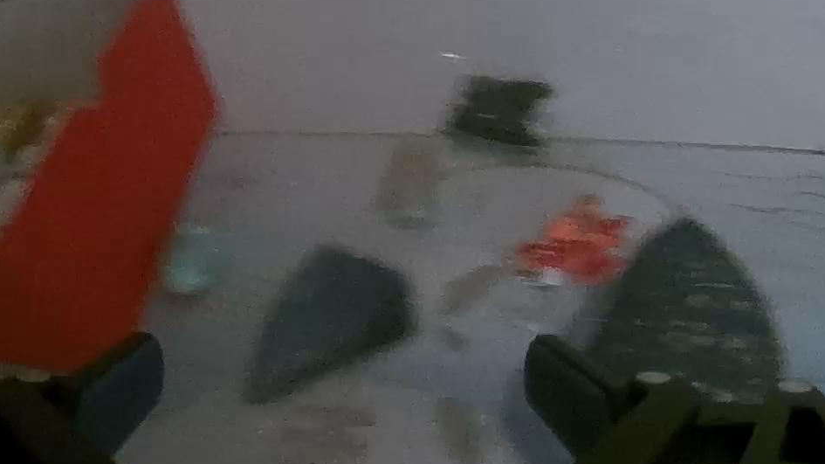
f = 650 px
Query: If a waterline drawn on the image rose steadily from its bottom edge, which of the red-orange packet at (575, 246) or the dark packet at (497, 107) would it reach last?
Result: the dark packet
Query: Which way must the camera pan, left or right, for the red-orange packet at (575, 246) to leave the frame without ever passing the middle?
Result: left
